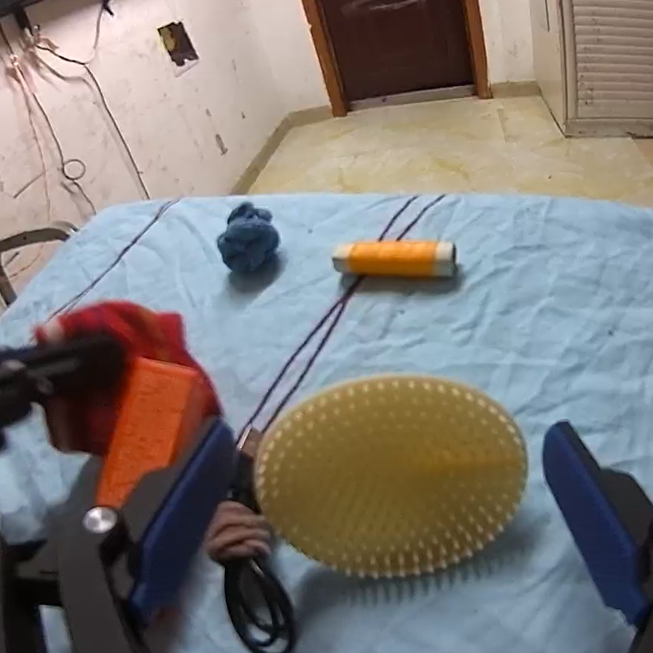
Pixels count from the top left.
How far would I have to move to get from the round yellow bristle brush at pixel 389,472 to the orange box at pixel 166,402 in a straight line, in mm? 81 mm
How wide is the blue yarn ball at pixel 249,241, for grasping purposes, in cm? 3.0 cm
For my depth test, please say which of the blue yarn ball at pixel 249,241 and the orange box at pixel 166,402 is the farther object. the blue yarn ball
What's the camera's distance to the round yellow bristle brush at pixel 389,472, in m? 0.115 m
